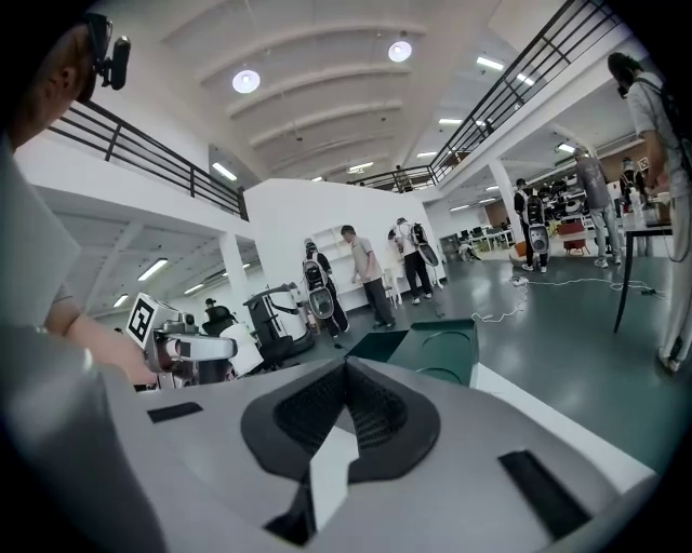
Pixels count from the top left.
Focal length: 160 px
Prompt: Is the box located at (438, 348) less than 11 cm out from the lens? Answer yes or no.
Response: No

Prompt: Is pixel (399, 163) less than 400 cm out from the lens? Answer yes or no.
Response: No

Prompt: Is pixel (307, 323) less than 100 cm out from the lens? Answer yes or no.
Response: No

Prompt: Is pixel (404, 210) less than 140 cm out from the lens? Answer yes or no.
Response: No

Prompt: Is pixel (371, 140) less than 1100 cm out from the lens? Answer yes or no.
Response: Yes

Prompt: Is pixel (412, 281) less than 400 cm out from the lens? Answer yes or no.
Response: Yes

